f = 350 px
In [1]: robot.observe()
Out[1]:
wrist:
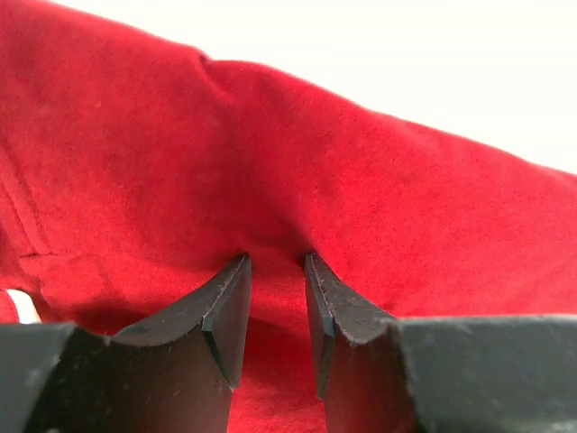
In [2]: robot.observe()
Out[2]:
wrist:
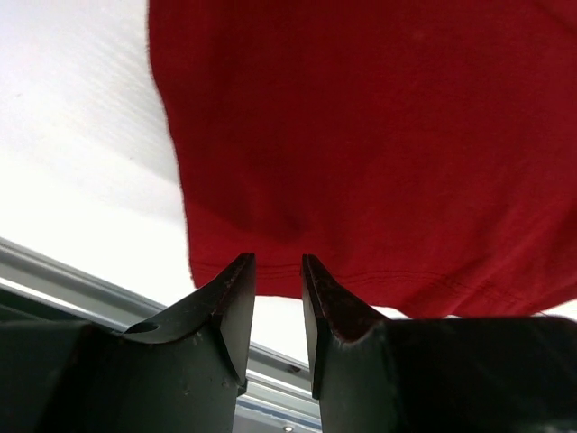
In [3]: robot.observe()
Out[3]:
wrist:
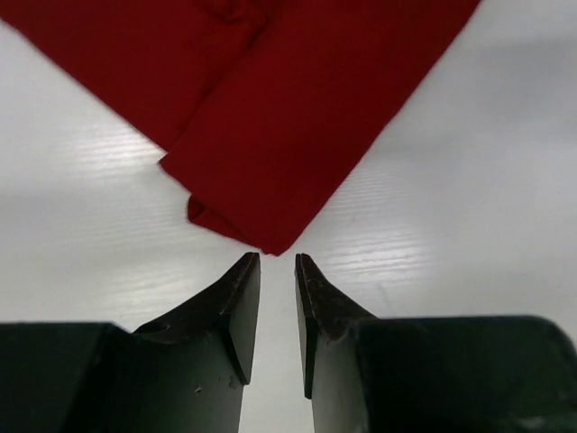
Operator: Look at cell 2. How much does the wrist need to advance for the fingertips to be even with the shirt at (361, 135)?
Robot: 0.020m
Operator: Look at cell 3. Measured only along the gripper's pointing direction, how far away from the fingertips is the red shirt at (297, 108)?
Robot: 0.105m
